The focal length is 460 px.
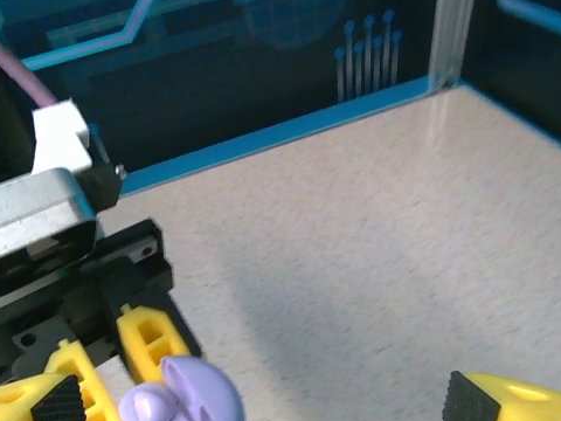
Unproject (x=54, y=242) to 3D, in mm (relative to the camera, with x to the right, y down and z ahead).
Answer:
(-76, 11, 149)

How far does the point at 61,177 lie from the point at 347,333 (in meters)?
0.40

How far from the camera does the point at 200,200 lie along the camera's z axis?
27.08 inches

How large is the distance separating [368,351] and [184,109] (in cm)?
48.6

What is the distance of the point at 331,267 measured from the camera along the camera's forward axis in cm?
56.9

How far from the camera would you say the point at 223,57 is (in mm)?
726

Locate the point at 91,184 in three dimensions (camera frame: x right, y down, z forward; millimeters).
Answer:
(-70, -10, 165)

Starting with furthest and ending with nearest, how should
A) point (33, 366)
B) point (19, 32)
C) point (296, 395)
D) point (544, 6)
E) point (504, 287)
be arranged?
point (544, 6)
point (19, 32)
point (504, 287)
point (296, 395)
point (33, 366)

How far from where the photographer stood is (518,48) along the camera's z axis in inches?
29.36

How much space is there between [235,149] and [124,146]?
18.5 centimetres

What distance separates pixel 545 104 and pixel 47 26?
0.74 m

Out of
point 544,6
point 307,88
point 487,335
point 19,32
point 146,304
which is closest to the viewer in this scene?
point 146,304

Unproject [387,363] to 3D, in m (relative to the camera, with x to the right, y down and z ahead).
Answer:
(0.109, 0.156, 0.469)

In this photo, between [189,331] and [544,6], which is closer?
[189,331]

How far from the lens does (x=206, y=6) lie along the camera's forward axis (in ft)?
2.20

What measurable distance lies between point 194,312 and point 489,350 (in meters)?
0.32

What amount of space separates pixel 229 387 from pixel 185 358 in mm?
21

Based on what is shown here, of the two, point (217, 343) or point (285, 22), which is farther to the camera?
point (285, 22)

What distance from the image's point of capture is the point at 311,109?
2.794 feet

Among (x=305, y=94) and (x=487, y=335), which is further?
(x=305, y=94)

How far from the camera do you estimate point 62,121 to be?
0.17 m

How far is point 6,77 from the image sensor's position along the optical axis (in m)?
0.20

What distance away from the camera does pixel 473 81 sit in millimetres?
865
